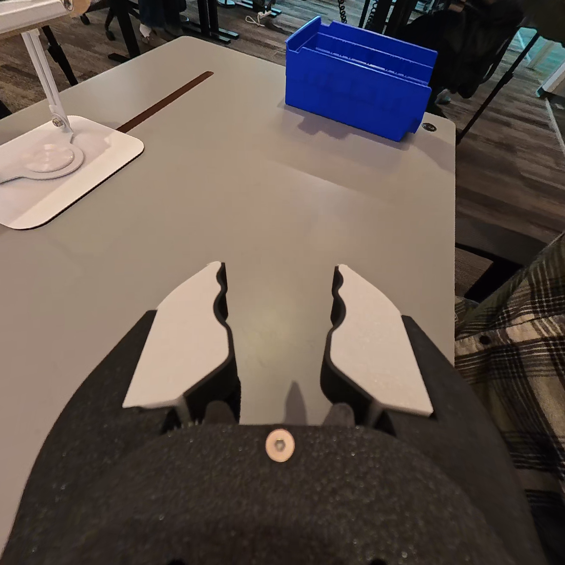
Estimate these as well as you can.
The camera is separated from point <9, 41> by 198.2cm.
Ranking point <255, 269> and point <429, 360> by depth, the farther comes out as point <255, 269>.
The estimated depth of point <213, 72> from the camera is 56.4cm.
